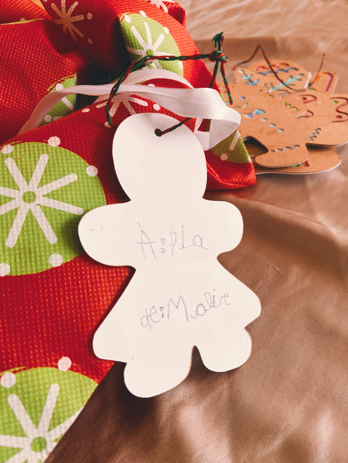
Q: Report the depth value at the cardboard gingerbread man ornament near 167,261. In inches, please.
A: 8.5 inches
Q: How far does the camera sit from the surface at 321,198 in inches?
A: 11.6 inches
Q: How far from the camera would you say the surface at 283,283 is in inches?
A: 9.9 inches
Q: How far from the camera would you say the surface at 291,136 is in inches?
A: 12.6 inches
